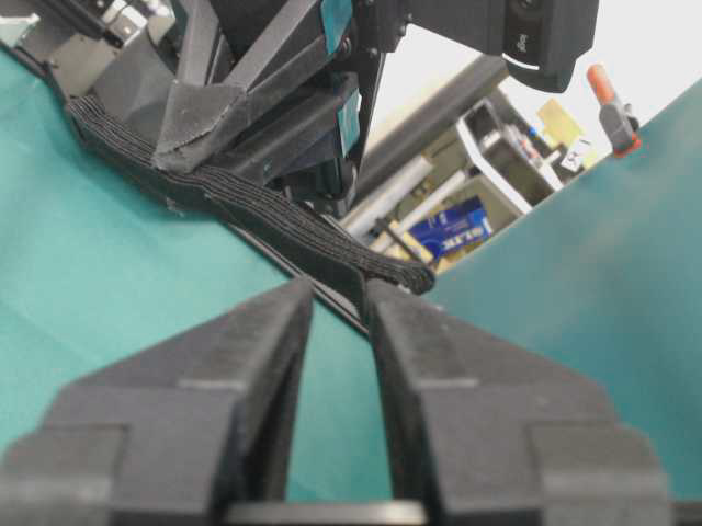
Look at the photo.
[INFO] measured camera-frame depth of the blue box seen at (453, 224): 2777 millimetres
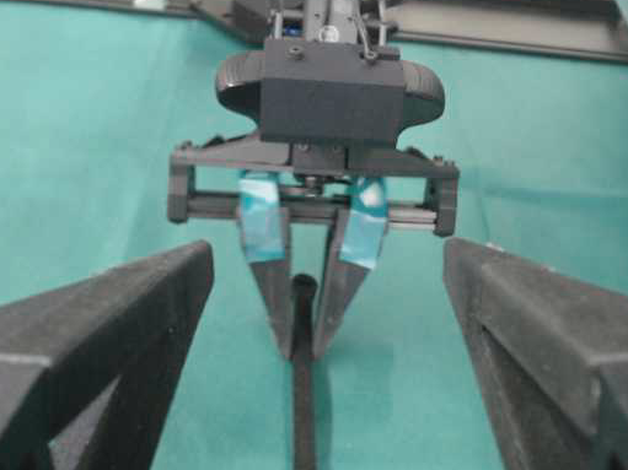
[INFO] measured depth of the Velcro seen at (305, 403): 417 millimetres
